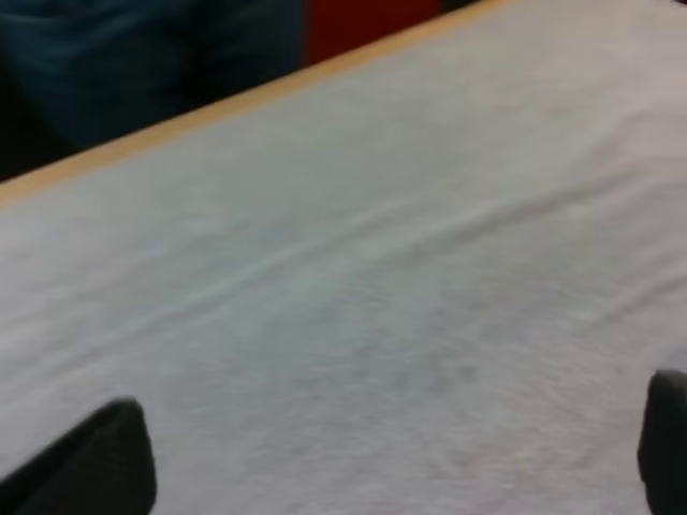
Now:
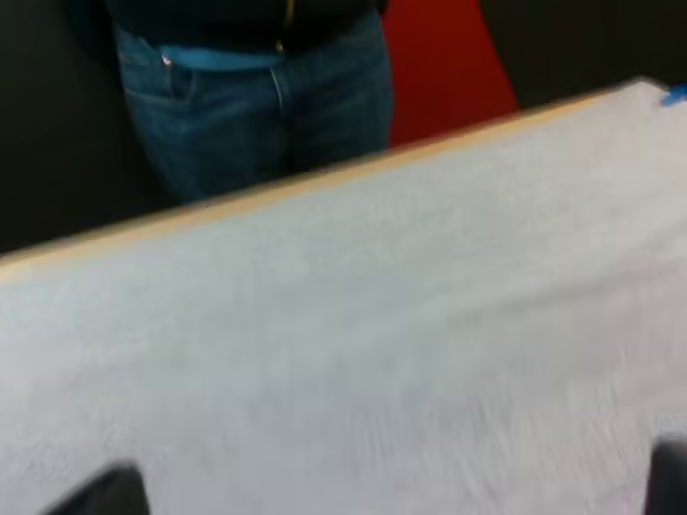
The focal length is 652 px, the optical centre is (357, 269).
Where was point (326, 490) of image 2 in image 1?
out of view
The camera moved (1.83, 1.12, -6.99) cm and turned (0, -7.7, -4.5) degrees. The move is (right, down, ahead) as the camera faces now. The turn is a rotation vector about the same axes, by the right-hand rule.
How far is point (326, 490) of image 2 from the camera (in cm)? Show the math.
Same point in image 1: out of view, so can't triangulate
Depth by eye: about 46.8 cm
